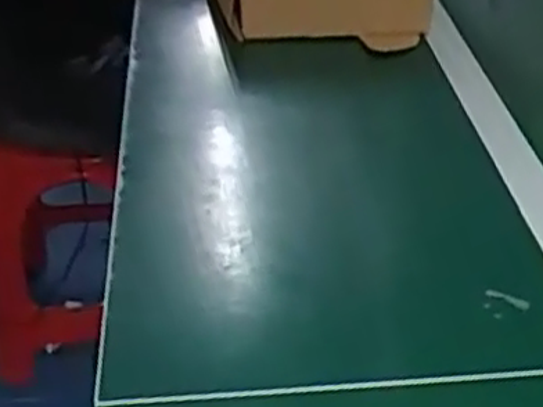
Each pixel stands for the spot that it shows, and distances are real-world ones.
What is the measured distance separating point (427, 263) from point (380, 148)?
3.99 inches

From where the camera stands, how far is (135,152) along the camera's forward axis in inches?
29.17

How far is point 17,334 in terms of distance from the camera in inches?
57.61

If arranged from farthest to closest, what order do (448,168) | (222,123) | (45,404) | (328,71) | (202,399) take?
1. (45,404)
2. (328,71)
3. (222,123)
4. (448,168)
5. (202,399)

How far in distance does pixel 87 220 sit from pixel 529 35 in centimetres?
90.7

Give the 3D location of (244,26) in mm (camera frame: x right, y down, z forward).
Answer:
(-24, -169, 886)

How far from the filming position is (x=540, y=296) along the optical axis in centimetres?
68.8

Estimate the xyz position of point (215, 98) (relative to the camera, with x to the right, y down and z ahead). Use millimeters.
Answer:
(-47, -88, 781)

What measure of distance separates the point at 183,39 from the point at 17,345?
0.710 meters

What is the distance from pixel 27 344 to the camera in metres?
1.466

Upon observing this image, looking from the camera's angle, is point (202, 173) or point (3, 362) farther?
point (3, 362)

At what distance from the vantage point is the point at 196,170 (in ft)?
2.215

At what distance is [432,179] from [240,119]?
17.7 cm

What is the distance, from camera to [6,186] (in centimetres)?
141.9

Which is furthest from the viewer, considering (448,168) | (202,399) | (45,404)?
(45,404)

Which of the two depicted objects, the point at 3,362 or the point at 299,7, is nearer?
the point at 299,7

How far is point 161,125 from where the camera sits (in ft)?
2.369

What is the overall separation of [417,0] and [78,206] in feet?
3.077

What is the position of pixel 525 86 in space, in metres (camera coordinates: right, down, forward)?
(0.325, -0.151, 1.130)

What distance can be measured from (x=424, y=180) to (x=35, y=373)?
3.175 ft

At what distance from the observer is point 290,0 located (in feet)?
2.854

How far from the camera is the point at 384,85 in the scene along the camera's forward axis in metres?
0.779

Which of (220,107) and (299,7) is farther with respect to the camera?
(299,7)
